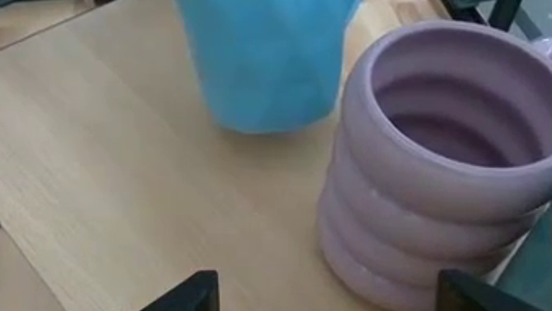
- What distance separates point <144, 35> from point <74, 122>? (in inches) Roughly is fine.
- 3in.
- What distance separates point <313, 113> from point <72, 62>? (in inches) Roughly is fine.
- 6in.
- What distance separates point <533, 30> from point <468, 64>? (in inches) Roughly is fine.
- 85in.
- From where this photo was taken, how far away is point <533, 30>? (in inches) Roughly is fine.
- 83in.
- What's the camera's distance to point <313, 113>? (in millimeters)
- 281mm.
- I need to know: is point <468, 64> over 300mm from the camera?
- Nope.
